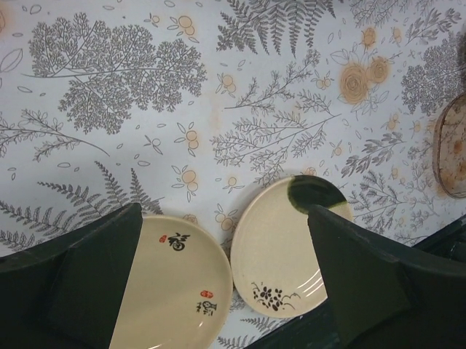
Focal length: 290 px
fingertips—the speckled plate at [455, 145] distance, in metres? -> 0.414m
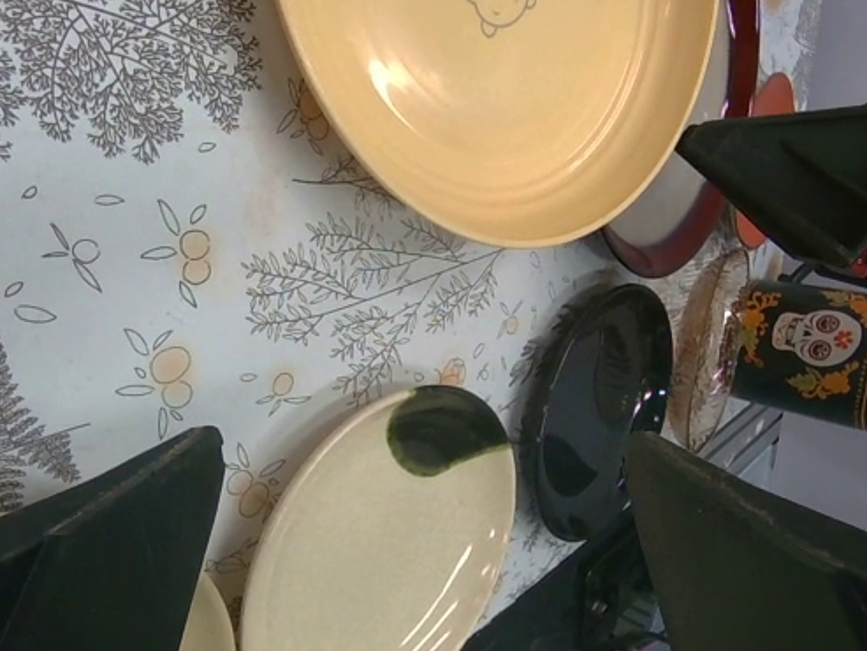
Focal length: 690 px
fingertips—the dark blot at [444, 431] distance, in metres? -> 0.146m
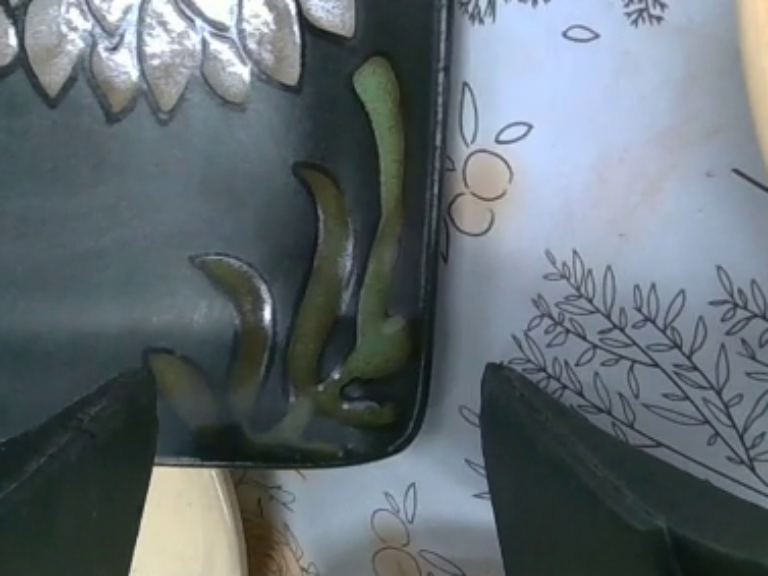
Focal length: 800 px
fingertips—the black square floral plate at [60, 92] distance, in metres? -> 0.079m
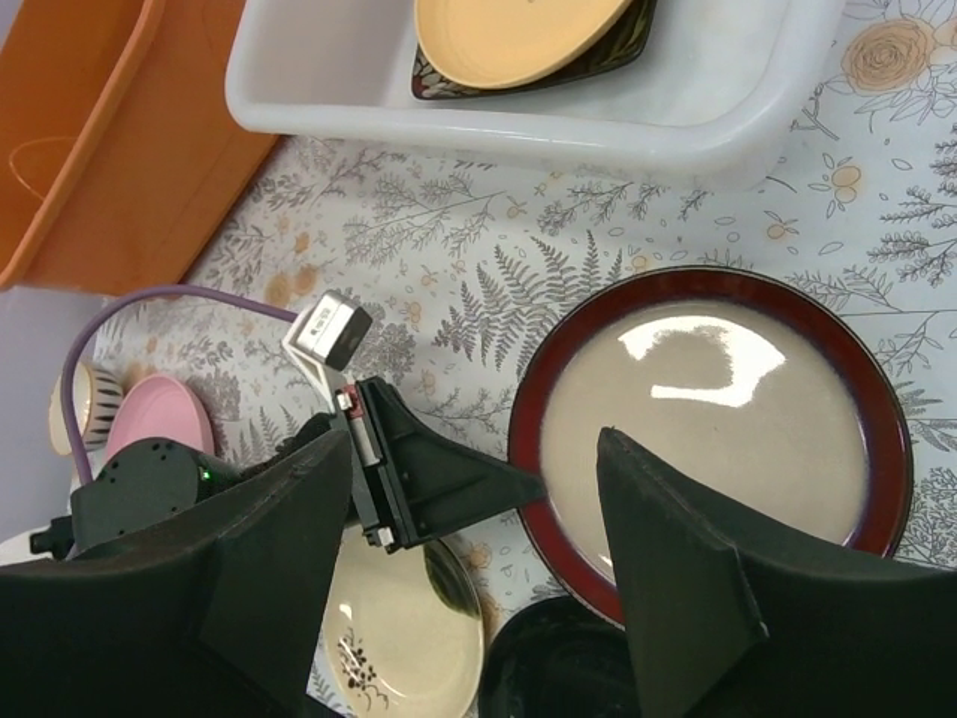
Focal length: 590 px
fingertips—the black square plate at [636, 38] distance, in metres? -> 0.312m
